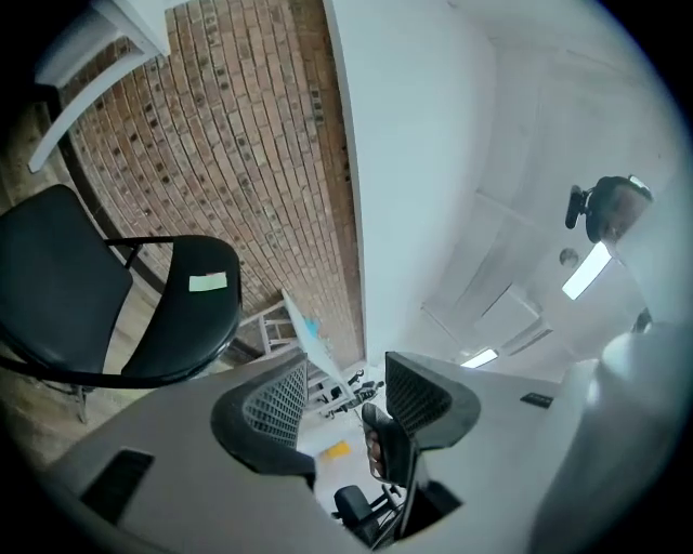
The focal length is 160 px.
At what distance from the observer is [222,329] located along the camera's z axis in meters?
0.22

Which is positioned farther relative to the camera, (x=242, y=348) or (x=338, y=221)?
(x=242, y=348)

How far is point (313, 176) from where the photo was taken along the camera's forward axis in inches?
32.30

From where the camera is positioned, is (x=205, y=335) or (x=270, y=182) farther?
(x=270, y=182)

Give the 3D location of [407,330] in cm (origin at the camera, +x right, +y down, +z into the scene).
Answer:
(150.2, 135.2, 366.2)

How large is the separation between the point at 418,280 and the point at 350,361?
2537 millimetres

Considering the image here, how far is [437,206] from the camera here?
51.10 inches

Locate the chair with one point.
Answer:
(65,291)

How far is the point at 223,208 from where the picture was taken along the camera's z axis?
26.76 inches

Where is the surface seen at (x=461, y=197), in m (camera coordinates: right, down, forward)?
(1.215, -0.802, 1.397)

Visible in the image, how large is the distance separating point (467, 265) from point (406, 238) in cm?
142.2

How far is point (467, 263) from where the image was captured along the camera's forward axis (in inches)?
79.95

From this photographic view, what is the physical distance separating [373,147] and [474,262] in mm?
2093

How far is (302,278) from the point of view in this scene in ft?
4.11

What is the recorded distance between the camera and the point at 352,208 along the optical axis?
3.533 ft

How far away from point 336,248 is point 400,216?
1.773ft

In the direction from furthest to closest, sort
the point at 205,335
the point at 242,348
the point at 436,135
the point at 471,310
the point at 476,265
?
1. the point at 471,310
2. the point at 476,265
3. the point at 242,348
4. the point at 436,135
5. the point at 205,335

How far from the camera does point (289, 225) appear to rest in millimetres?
935
